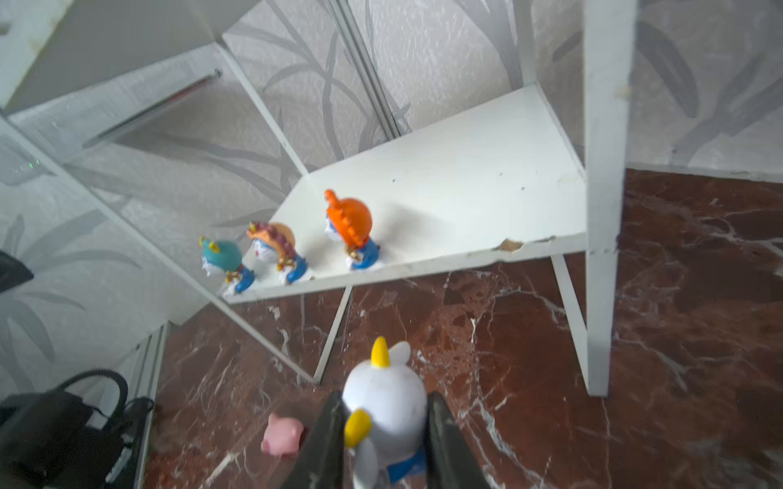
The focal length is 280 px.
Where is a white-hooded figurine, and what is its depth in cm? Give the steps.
Pixel: (384, 394)
Edge pixels: (351, 414), (426, 409)
Span in the image = sqrt((426 - 351)**2 + (414 - 409)**2) = 75 px
Actual span ~ 2.3 cm
Distance = focal length * actual span / span in the image = 280 * 2.3 / 75 = 8.6 cm
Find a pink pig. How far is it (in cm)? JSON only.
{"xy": [284, 430], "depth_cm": 28.9}
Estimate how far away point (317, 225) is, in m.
0.26
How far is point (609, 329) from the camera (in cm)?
15.9
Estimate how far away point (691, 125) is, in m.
0.32
